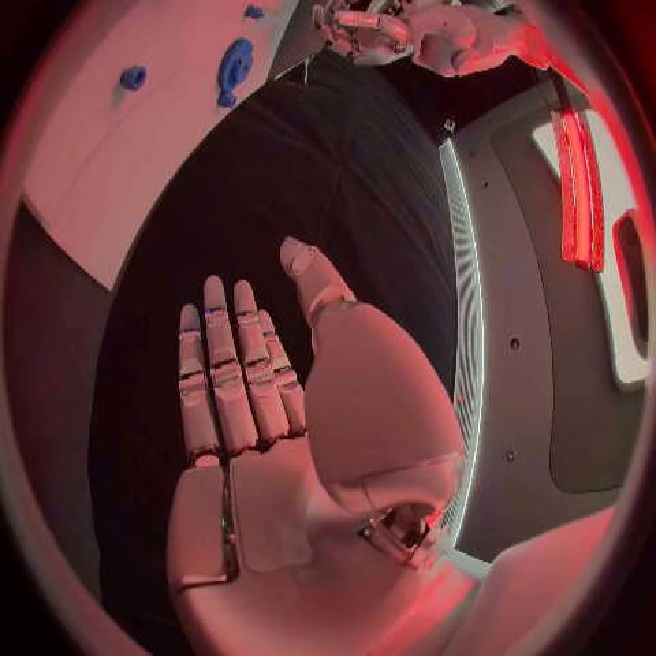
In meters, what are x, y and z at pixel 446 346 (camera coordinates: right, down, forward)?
(0.965, 0.117, 1.247)

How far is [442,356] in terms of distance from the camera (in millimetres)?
1199

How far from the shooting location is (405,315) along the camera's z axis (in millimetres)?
969

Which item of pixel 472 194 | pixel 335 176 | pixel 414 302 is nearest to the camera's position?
pixel 335 176

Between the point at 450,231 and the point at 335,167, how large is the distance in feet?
4.978

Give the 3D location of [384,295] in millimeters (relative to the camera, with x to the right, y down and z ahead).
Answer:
(309, -127, 882)

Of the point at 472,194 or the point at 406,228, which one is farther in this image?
the point at 472,194

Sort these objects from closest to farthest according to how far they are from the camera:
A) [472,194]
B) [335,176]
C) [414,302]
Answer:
[335,176]
[414,302]
[472,194]

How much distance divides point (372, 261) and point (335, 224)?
23.7 cm

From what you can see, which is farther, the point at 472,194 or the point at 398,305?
the point at 472,194

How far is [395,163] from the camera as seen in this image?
1067 millimetres

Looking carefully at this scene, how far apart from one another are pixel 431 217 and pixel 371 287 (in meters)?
1.026

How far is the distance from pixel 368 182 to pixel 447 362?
119.5 centimetres

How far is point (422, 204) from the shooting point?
123.6 cm

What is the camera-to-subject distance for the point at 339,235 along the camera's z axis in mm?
742

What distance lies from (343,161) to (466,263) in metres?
1.494

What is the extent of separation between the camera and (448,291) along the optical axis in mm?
1357

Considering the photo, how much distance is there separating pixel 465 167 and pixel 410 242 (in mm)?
1664

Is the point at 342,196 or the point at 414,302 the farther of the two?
the point at 414,302

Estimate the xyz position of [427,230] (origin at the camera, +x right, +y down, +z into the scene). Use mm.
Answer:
(812, -607, 1223)

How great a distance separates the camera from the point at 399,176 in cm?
107.4

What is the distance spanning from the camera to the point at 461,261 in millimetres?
1500

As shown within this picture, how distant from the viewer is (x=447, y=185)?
1698 millimetres
